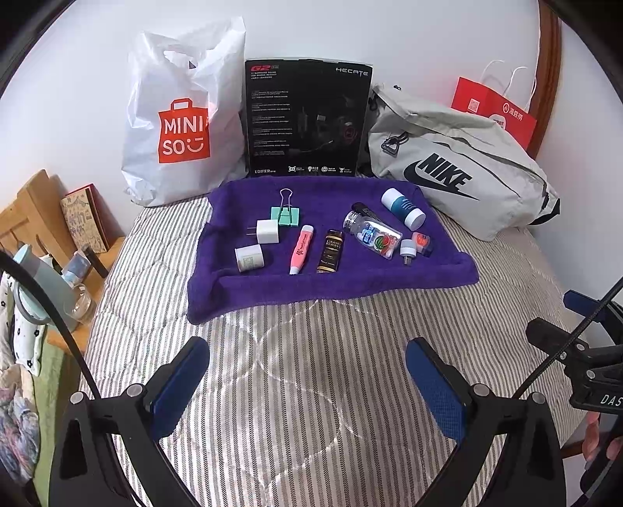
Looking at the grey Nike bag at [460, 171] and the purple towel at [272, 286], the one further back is the grey Nike bag.
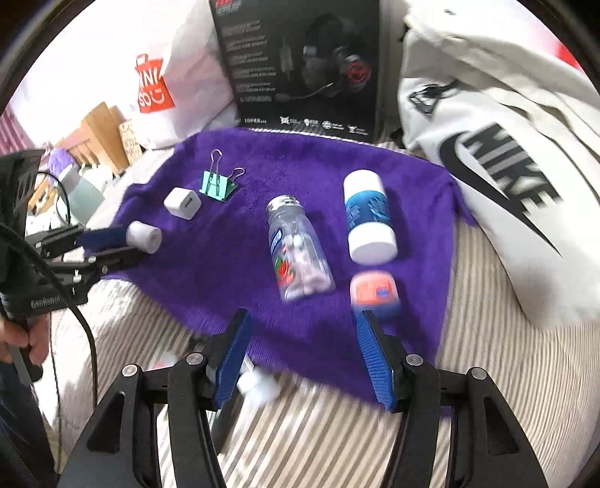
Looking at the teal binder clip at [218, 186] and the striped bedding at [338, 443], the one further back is the teal binder clip.
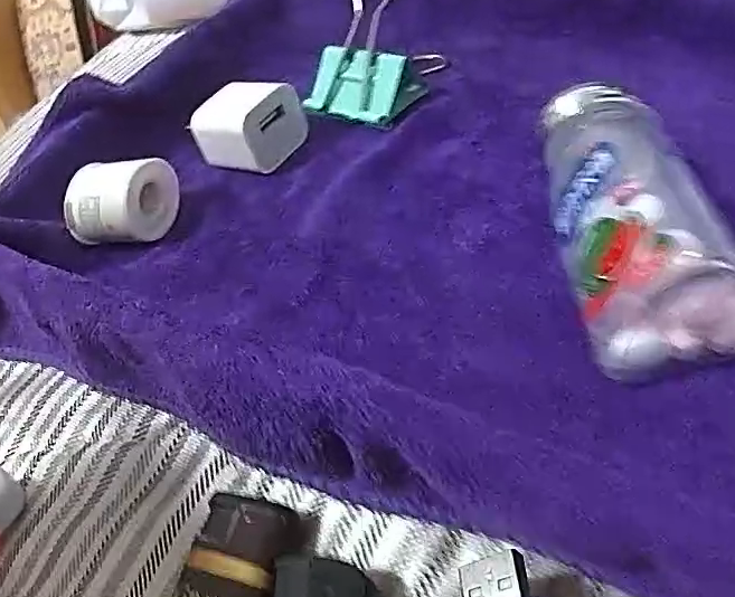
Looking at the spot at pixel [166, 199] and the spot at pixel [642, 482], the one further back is the spot at pixel [166, 199].
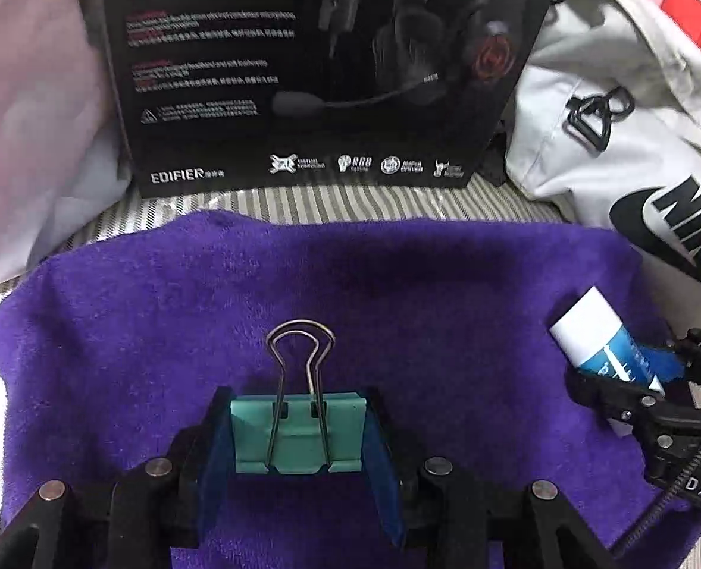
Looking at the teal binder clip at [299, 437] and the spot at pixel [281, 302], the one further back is the spot at pixel [281, 302].
